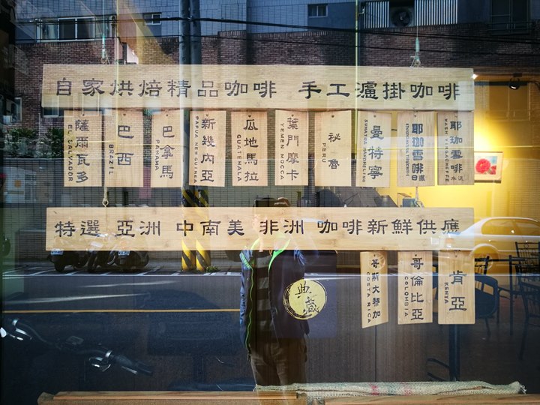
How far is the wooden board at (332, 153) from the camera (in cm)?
125.4
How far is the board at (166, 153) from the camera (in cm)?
124.4
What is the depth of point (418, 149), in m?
1.252
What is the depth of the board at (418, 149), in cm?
125.9
